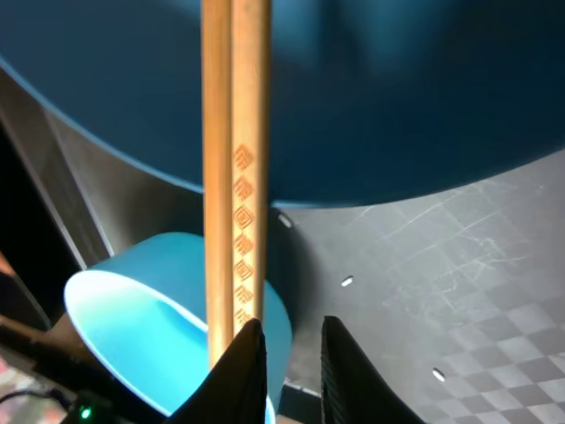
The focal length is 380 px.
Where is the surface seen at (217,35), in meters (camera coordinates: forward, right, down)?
(0.076, -0.013, -0.035)

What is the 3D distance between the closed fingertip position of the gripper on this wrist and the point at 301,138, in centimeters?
5.3

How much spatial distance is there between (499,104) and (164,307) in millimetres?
218

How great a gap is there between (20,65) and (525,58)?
0.416 ft

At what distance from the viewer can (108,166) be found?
0.195 m

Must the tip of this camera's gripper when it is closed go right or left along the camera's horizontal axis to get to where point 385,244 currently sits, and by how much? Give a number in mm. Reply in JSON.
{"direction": "right", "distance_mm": 39}

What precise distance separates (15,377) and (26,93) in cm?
94.7

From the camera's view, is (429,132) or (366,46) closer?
(429,132)

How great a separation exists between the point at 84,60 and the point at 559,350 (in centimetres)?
18.9

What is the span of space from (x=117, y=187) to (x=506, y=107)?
0.604 feet

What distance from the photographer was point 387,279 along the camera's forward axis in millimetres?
155

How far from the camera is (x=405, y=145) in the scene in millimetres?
81

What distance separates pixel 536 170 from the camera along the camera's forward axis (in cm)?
10.9

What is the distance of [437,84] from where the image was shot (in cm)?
8.5

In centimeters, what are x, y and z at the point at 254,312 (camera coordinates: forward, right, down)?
(9.6, -0.7, 2.5)

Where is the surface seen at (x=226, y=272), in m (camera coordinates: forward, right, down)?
(0.094, -0.014, 0.015)

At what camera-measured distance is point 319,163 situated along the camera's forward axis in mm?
90

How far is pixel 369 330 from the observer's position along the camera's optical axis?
177 mm

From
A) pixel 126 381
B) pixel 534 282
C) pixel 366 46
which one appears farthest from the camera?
pixel 126 381

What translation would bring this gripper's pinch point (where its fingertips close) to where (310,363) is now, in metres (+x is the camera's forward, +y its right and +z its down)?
(0.119, 0.015, 0.050)

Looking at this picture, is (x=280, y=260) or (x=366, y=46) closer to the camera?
(x=366, y=46)

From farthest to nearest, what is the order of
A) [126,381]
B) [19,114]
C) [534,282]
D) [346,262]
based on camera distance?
1. [126,381]
2. [19,114]
3. [346,262]
4. [534,282]

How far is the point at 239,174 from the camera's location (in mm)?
84

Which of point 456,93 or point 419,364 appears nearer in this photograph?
point 456,93

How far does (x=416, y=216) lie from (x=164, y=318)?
172 millimetres

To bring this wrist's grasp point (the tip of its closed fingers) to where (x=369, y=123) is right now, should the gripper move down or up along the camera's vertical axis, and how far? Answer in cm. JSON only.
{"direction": "up", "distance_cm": 5.6}

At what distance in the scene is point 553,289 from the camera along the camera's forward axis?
0.414 ft
